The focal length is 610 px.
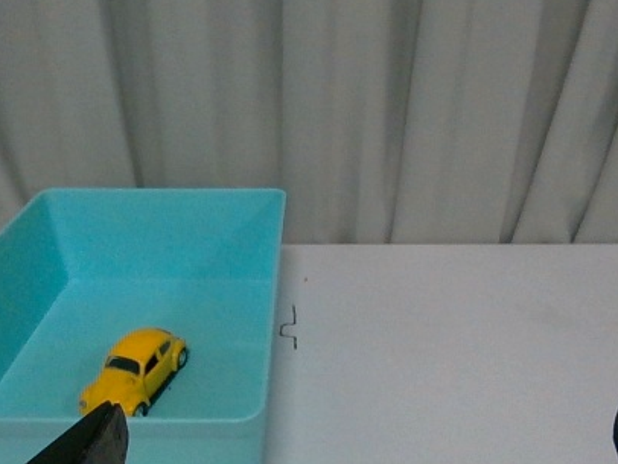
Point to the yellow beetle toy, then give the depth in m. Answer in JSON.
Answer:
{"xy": [134, 370], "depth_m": 0.419}

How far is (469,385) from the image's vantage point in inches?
19.65

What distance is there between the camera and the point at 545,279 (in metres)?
0.675

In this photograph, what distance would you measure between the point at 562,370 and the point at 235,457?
33.2 centimetres

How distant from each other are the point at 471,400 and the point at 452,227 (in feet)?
0.736

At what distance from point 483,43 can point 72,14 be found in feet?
1.205

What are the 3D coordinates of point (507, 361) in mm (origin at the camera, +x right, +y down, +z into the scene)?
(177, 116, 535)

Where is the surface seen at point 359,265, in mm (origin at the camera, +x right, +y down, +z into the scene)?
(57, 38, 678)

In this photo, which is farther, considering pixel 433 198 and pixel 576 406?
pixel 433 198

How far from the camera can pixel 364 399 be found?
478mm

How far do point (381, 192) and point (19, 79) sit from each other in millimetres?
369

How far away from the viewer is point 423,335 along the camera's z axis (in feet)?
1.883

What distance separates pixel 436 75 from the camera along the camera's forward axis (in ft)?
1.907

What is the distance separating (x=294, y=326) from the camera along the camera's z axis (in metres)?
0.583

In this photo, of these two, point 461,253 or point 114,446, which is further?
point 461,253

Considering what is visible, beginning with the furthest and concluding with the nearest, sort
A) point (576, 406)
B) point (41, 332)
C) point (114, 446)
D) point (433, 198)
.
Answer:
point (433, 198) → point (41, 332) → point (576, 406) → point (114, 446)

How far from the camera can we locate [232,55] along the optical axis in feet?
1.879

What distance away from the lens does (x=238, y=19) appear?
0.558 metres
